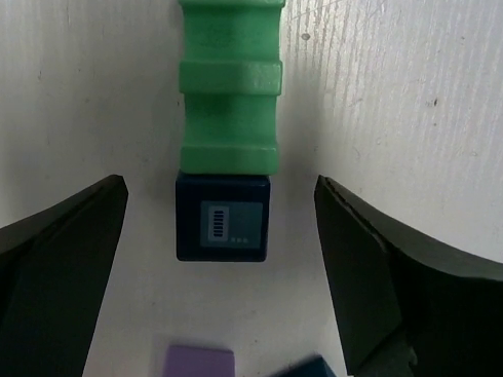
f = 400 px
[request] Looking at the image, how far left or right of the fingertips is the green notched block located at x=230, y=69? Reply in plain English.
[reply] My estimate is 0.5cm right.
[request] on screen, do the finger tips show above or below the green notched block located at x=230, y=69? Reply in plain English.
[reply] In the image, the finger tips are below the green notched block located at x=230, y=69.
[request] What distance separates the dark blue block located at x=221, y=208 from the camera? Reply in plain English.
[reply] It's about 12.6cm away.
